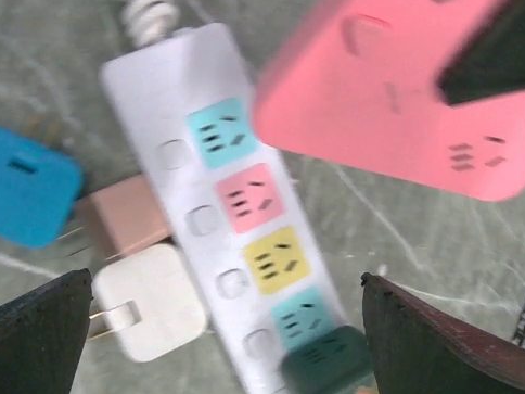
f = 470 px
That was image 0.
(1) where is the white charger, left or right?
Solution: Left.
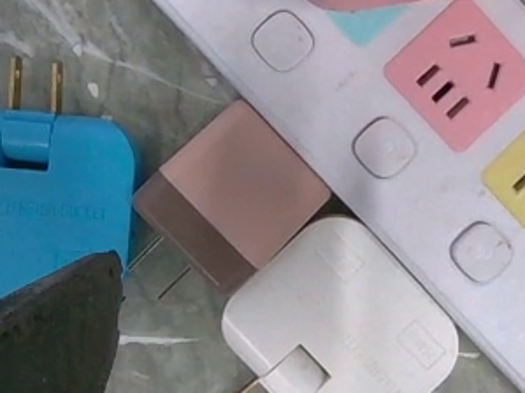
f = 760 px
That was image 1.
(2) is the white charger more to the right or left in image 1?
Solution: Right.
